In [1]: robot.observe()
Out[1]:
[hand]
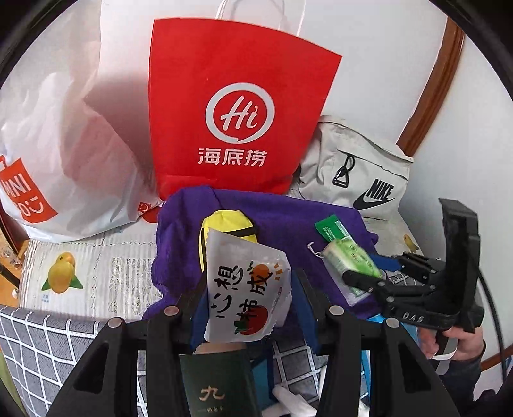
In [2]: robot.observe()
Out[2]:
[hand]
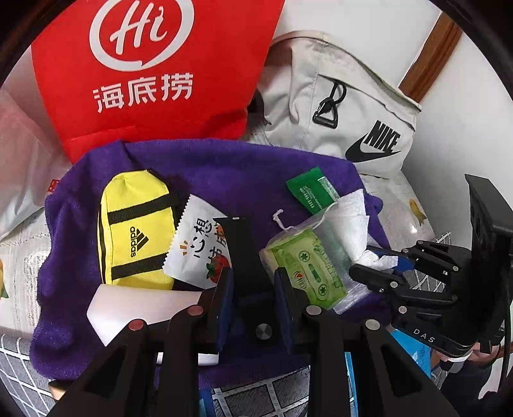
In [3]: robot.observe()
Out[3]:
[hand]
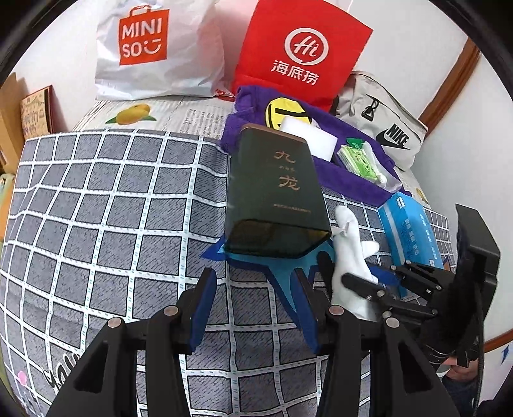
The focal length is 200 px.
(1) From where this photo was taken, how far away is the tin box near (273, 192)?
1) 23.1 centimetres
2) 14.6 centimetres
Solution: 2) 14.6 centimetres
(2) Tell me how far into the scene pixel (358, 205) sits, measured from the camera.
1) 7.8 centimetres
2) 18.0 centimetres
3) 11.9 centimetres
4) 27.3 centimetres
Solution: 4) 27.3 centimetres
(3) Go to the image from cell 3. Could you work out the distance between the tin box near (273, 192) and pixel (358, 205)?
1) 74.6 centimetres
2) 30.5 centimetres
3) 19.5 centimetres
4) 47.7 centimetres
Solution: 3) 19.5 centimetres
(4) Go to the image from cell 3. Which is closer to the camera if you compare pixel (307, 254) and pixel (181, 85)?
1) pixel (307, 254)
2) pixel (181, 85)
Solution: 1) pixel (307, 254)
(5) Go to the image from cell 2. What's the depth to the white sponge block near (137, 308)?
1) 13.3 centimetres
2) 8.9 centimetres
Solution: 2) 8.9 centimetres
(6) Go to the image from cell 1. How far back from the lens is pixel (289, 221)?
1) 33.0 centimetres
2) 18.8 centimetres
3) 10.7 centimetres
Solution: 1) 33.0 centimetres
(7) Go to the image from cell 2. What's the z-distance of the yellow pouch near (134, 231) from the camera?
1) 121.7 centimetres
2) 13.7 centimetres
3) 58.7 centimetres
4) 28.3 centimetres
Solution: 2) 13.7 centimetres
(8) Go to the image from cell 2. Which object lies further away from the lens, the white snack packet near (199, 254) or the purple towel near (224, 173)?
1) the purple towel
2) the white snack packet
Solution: 1) the purple towel
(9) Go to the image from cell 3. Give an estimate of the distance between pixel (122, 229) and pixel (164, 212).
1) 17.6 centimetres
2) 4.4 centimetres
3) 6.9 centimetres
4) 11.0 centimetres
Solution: 2) 4.4 centimetres
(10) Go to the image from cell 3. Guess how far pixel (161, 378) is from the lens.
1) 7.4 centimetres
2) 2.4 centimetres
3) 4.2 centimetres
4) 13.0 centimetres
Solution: 3) 4.2 centimetres
